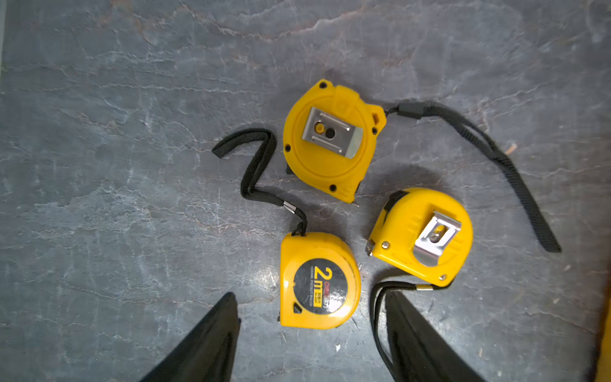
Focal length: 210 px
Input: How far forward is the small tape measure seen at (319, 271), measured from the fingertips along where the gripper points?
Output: Estimated 38 millimetres.
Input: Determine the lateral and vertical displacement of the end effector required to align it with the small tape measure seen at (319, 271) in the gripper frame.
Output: It's 7 millimetres to the right and 21 millimetres down in the gripper's frame.
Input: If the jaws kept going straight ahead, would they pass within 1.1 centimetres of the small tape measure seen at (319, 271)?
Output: No.
